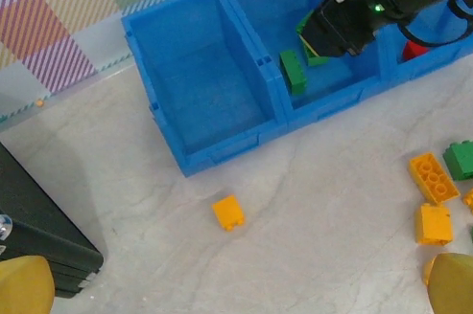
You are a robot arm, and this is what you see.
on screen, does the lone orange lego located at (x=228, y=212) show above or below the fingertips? above
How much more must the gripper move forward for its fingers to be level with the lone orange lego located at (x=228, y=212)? 32.1 cm
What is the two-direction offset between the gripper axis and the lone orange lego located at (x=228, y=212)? left: 1.0 cm, then down: 22.9 cm
